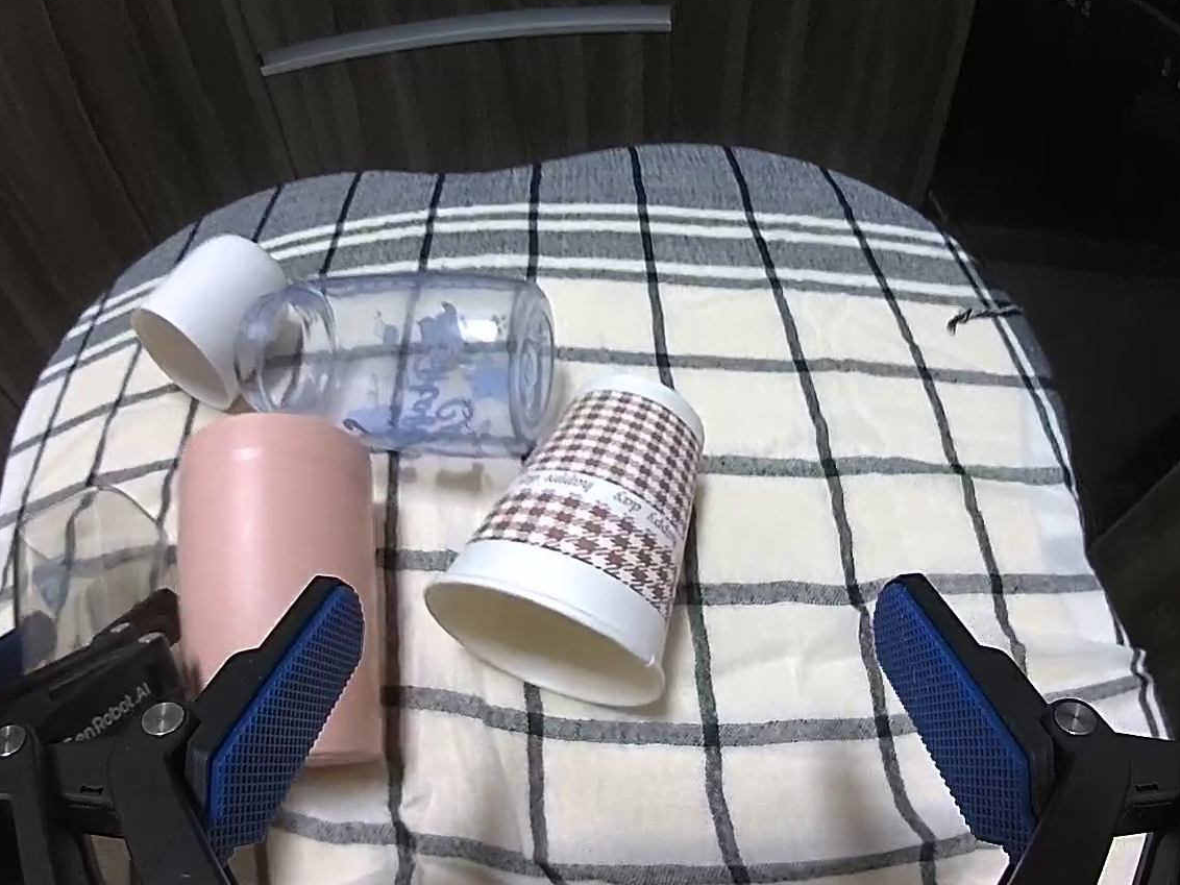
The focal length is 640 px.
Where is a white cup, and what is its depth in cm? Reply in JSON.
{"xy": [564, 585], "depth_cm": 15.6}
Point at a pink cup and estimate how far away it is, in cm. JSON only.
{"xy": [274, 491], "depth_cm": 17.7}
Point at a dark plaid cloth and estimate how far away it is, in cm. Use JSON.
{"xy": [743, 858], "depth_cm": 16.3}
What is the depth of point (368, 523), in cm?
20.4
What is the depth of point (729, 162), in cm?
38.9
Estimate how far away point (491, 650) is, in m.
0.200
